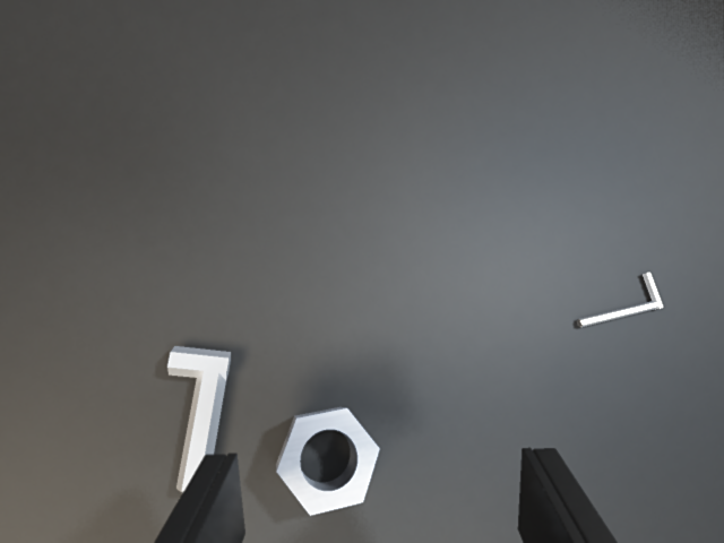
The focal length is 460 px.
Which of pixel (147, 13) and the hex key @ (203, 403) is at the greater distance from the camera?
pixel (147, 13)
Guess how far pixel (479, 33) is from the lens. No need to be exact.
0.20 m
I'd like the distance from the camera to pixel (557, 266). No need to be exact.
0.17 m
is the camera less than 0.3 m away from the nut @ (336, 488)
yes
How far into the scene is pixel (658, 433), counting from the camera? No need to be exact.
0.17 m
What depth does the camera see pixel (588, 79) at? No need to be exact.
0.20 m
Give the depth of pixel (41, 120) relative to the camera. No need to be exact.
0.15 m
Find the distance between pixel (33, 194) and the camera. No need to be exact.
0.15 m
